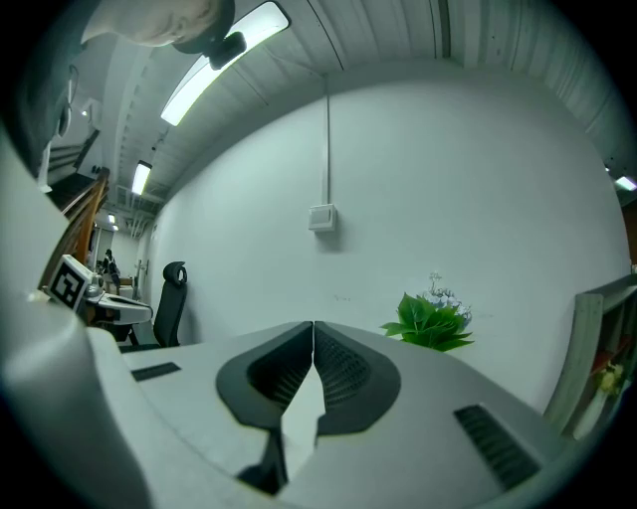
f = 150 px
[request] Compute the depth of the surface at x=416, y=299 in camera coordinates. Use cm.
[reply] 29.3
[request] How far away does the plant sit from the point where this was shot, in cm? If something is missing from the image, reply 'N/A'.
[reply] 22.2
[request] please estimate depth for the surface at x=277, y=266
Use cm.
[reply] 59.9
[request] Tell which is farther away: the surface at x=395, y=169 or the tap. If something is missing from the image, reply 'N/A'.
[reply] N/A
